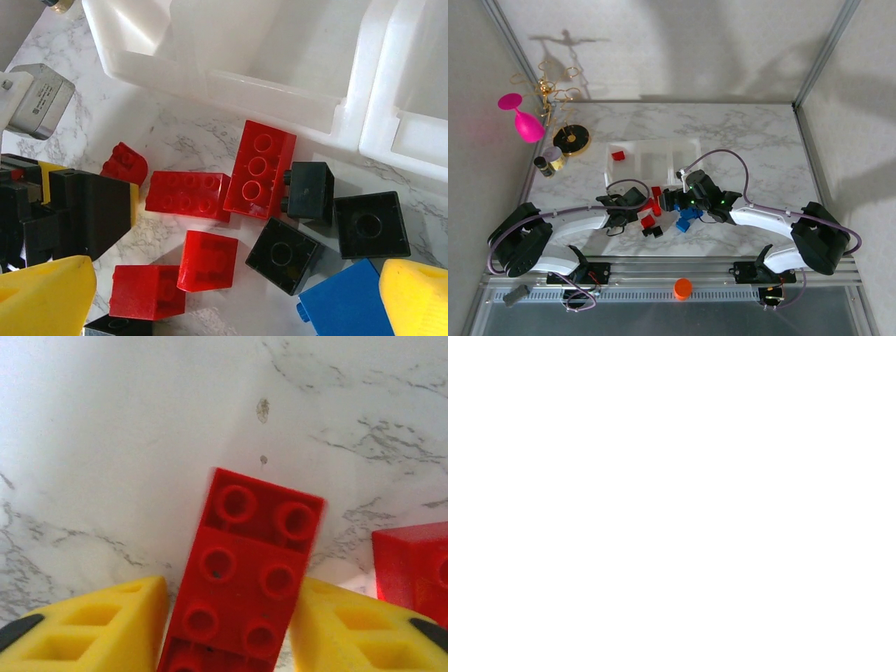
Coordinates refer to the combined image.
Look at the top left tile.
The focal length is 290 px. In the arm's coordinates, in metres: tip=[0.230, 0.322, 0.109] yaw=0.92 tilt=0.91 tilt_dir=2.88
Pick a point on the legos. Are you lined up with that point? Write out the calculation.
Legos: at (258, 166)
Going straight down, the gripper lands at: (298, 276)
Offset right in the picture ≈ -0.022 m
Offset up in the picture ≈ 0.066 m
Picture right, in the arm's axes = (cos(yaw), sin(yaw)) = (cos(0.92), sin(0.92)) = (0.606, 0.796)
Picture up, in the arm's axes = (-sin(yaw), cos(yaw)) = (-0.796, 0.606)
Move = offset right × picture right + offset up × picture up = -0.022 × (0.606, 0.796) + 0.066 × (-0.796, 0.606) = (-0.066, 0.022) m
New position = tip + move = (0.230, 0.322) + (-0.066, 0.022) = (0.164, 0.344) m
Length of the move = √((-0.066)² + 0.022²) = 0.070 m
Lined up (within 0.02 m)? 0.070 ≥ 0.02, so no
